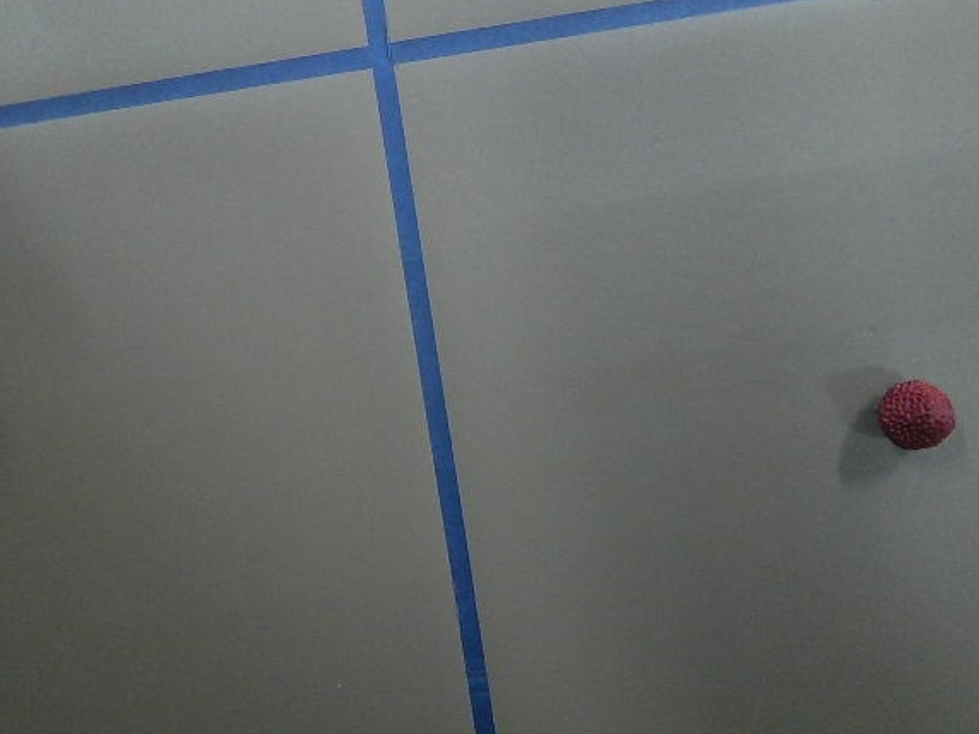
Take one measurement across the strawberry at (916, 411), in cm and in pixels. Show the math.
Real size ≈ 3.1 cm
Opposite edges: (916, 380), (916, 450)
Size in the image = 450 − 380 = 70 px
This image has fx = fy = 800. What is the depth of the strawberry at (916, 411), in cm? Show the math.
Depth = focal length × real size ÷ size in the image = 800 × 3.1 ÷ 70 = 35.4 cm
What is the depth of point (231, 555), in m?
0.381
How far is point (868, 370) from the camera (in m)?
0.372
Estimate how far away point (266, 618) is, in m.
0.384
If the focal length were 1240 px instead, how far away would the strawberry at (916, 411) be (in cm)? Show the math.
Depth = focal length × real size ÷ size in the image = 1240 × 3.1 ÷ 70 = 54.9 cm
